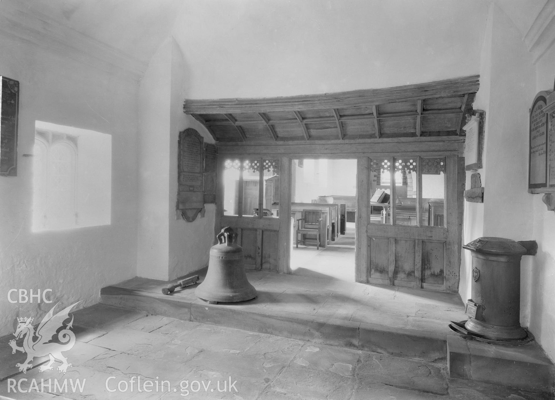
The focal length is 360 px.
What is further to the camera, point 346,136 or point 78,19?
point 346,136

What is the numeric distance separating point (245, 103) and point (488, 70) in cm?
308

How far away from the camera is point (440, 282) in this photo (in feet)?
17.2

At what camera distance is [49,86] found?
416cm

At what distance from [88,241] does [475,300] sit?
4.61 metres

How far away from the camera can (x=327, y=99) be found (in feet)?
16.1

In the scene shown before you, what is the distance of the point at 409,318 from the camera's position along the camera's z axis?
409cm

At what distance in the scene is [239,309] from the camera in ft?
14.2

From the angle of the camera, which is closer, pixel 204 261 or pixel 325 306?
pixel 325 306

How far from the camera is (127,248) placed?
5379 millimetres

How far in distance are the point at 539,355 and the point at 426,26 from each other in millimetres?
3646

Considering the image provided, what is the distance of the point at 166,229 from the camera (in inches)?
210

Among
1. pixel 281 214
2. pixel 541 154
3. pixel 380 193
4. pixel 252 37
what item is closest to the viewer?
pixel 541 154

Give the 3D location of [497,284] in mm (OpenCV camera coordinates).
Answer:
(2075, 801, 3406)

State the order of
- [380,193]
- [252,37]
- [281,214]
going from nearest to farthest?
1. [252,37]
2. [281,214]
3. [380,193]

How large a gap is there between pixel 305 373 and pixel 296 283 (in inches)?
90.8

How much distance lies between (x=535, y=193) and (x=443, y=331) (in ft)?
5.33

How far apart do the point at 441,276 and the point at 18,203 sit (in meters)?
5.46

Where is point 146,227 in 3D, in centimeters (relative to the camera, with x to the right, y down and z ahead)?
(-200, 42, 548)

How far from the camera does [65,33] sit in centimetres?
413

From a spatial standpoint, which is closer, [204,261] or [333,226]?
[204,261]

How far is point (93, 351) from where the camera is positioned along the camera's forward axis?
11.9 ft

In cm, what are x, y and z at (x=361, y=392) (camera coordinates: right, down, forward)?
(70, 159, 298)
